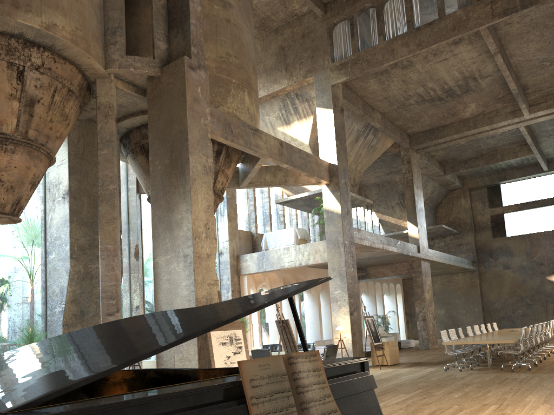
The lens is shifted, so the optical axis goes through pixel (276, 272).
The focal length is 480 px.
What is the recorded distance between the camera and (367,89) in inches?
649

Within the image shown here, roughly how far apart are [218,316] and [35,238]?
45.4 m

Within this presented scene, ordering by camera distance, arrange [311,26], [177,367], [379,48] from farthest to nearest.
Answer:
[311,26]
[379,48]
[177,367]

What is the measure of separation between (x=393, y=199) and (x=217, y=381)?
26572 millimetres

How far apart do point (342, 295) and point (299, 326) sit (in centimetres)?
1253

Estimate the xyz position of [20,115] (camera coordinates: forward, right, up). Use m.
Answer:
(8.09, -4.36, 2.65)

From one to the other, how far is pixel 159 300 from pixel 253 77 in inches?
267

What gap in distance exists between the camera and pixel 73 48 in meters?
8.11

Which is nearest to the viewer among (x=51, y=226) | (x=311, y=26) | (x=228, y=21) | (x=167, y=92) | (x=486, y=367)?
(x=167, y=92)

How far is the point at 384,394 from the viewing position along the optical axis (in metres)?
9.07

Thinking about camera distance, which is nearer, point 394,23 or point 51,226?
point 51,226

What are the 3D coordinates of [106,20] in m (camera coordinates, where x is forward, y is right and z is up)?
(8.95, -3.20, 4.74)

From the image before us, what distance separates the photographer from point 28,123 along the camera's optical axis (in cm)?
822

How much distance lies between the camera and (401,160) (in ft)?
73.8

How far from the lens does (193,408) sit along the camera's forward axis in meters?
1.21

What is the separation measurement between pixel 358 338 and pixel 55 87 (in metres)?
10.2

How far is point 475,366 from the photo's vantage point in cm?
1272

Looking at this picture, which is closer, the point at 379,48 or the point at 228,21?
the point at 228,21

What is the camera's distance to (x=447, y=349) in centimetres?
1217

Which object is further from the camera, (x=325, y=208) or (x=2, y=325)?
(x=2, y=325)

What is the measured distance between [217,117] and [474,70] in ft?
32.2

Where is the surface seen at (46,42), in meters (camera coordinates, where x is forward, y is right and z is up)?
(7.91, -3.84, 3.81)

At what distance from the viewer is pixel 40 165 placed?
28.7ft
